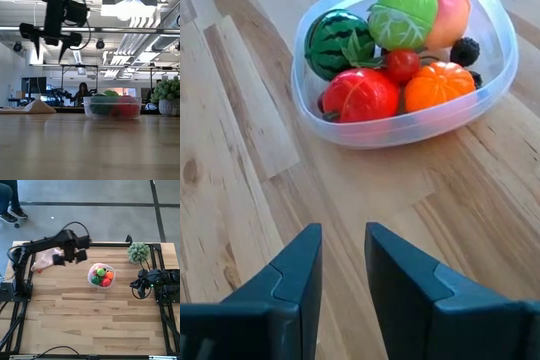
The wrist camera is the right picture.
Need to know how long the orange ball @ column 441, row 85 is before moving on. (in cm) Round it. 5
Kindly provide the distance between the striped green ball @ column 339, row 40 and the orange ball @ column 441, row 85. (in cm) Round it. 9
Along the viewing direction, how far away is the dark berry @ column 465, row 49, in cm? Round it. 28
